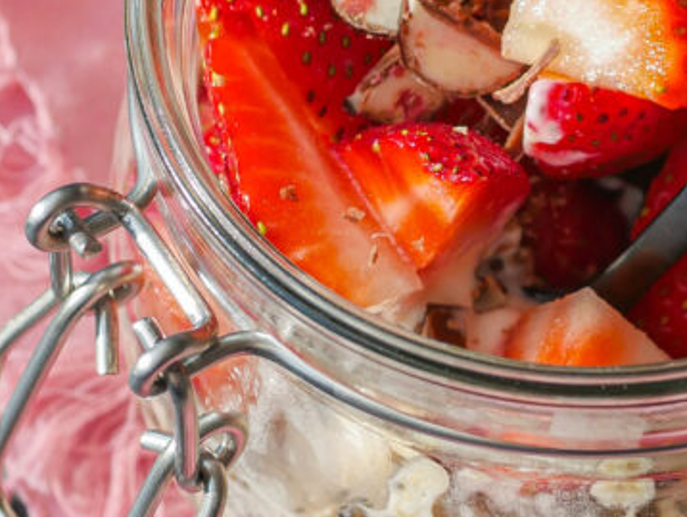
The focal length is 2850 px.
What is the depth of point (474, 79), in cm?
29.8
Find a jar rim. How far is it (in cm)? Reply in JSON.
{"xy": [638, 379], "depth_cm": 26.5}
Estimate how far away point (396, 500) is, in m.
0.287
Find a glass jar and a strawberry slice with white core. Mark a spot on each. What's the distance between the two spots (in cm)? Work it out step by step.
Glass jar: pixel (645, 452), depth ≈ 27.5 cm
Strawberry slice with white core: pixel (300, 181), depth ≈ 28.9 cm
Difference across the image ≈ 4.3 cm
Depth difference = 28.9 - 27.5 = 1.4 cm
Distance = sqrt(difference across the image^2 + depth difference^2) = sqrt(4.3^2 + 1.4^2) = 4.5 cm
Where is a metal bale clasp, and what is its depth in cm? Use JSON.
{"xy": [148, 379], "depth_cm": 27.2}
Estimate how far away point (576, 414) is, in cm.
26.8
